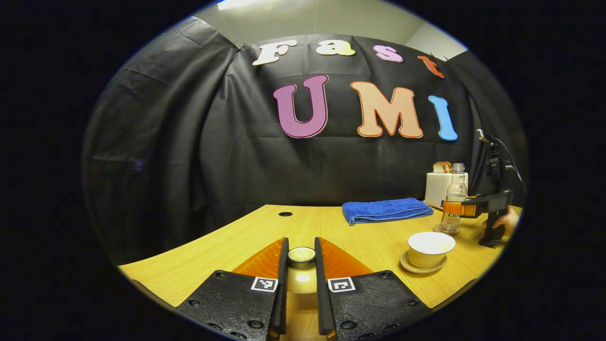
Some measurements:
range to pixel (271, 170): 69.6 cm
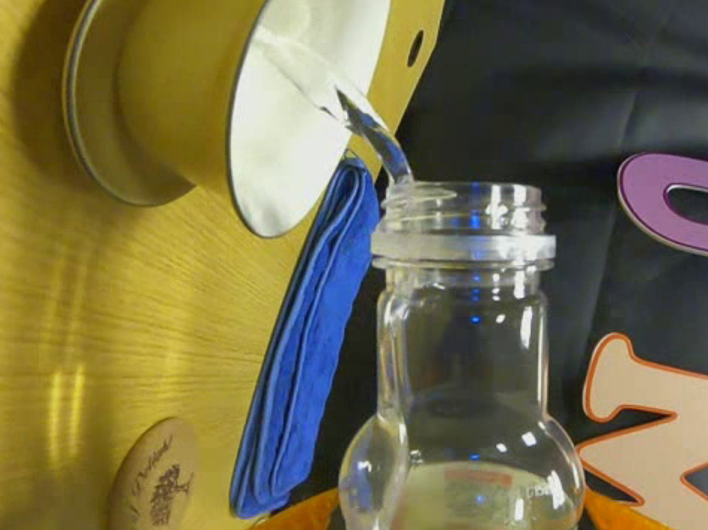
range to pixel (588, 325): 54.8 cm
